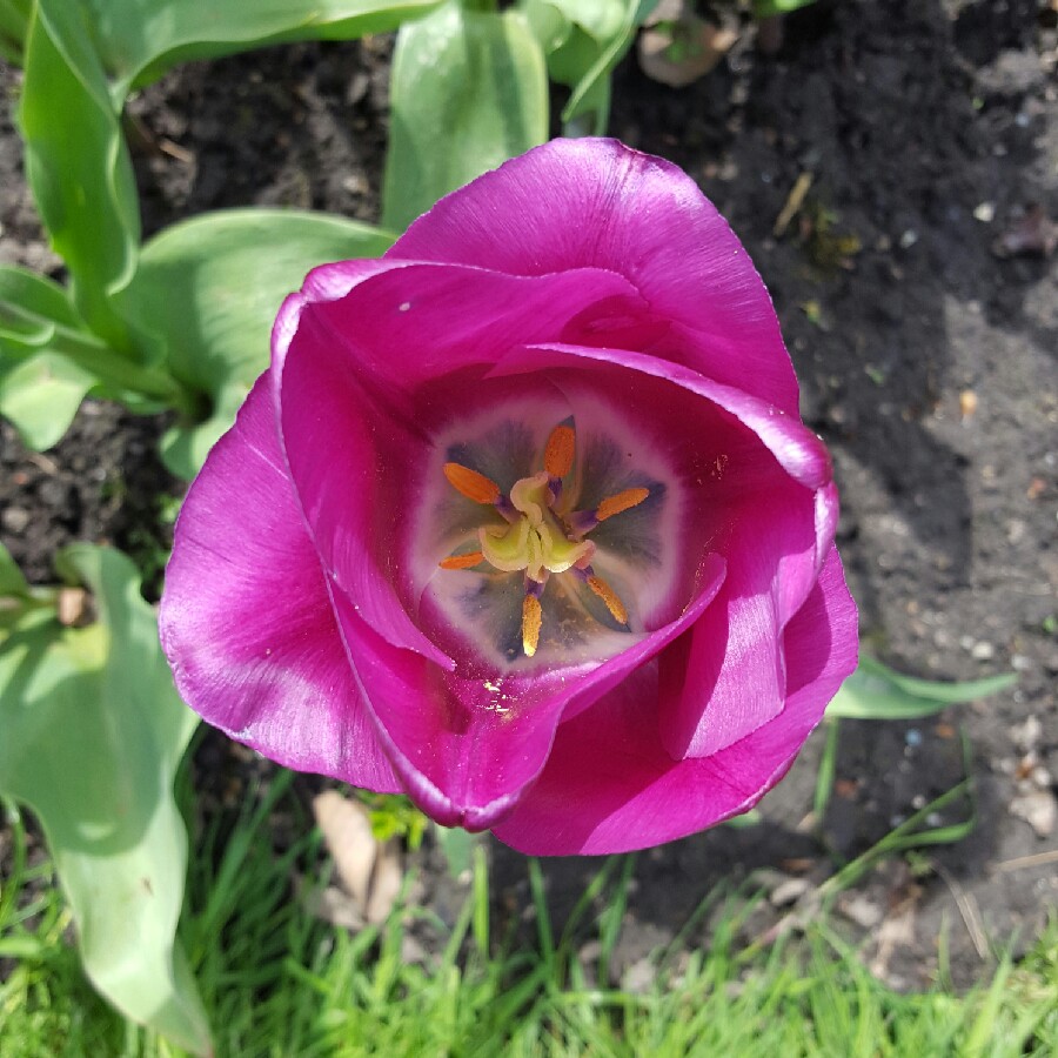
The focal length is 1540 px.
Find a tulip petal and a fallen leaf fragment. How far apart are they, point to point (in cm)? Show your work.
Tulip petal: at (261, 616), depth ≈ 17.8 cm
Fallen leaf fragment: at (355, 864), depth ≈ 31.4 cm
Gap across the image ≈ 5.8 cm
Depth gap = 31.4 − 17.8 = 13.6 cm
Total distance = √(gap across the image² + depth gap²) = √(5.8² + 13.6²) = 14.8 cm
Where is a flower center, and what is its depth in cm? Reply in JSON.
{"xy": [538, 531], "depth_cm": 20.9}
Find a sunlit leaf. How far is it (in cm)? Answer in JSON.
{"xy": [228, 303], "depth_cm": 23.4}
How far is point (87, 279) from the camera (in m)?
0.23
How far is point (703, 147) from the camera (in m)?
0.31
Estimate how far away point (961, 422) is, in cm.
31.9
